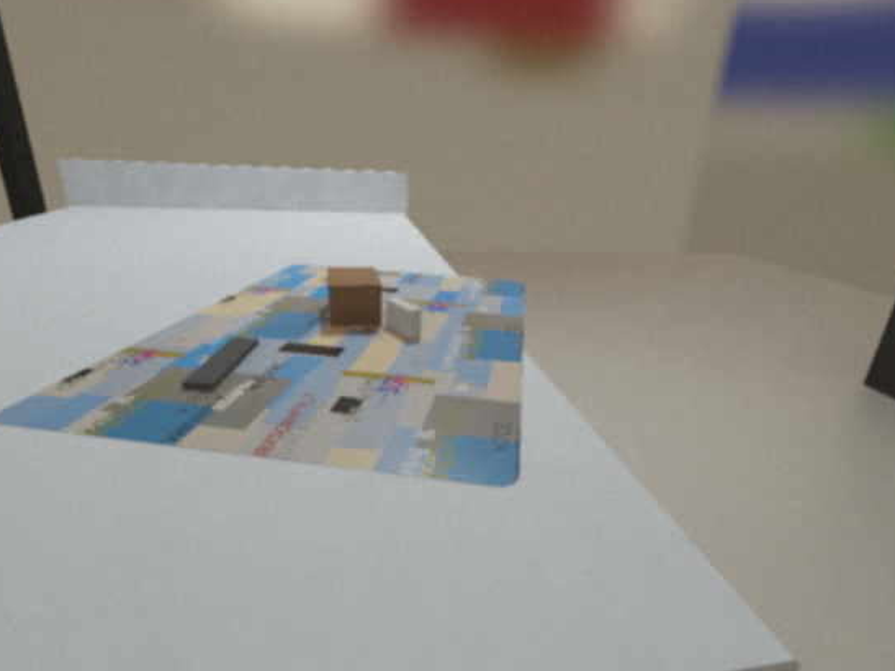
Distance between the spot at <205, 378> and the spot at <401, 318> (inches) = 9.4 in
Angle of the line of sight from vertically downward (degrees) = 70°
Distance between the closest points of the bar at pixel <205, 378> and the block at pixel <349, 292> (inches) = 3.8 in
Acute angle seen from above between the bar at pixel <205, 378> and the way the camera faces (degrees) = 1°
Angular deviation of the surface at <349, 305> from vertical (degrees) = 0°
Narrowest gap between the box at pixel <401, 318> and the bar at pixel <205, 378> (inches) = 6.3 in
